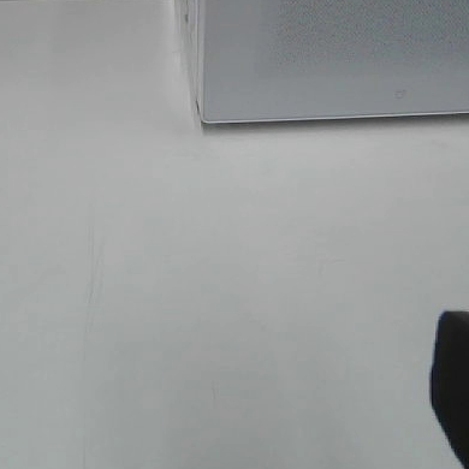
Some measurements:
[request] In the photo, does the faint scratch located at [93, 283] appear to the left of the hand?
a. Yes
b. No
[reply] a
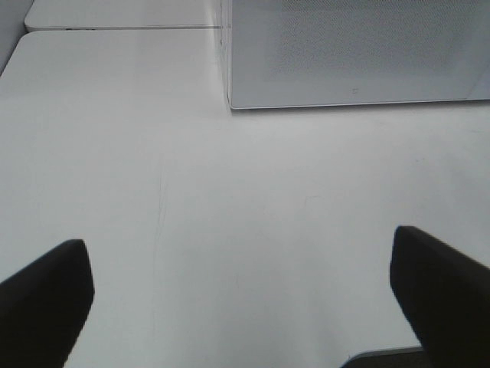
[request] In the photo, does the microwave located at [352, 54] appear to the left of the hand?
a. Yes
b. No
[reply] b
